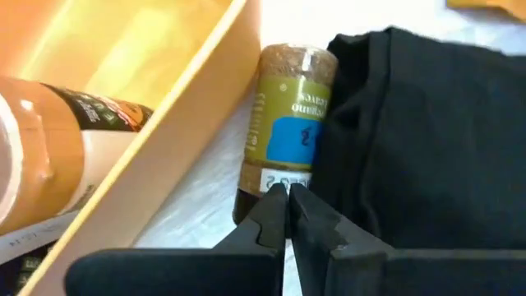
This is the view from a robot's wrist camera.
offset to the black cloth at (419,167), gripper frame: 58 mm right / 8 mm up / 11 mm forward.
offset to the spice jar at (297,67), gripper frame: 7 mm right / 49 mm up / 50 mm forward.
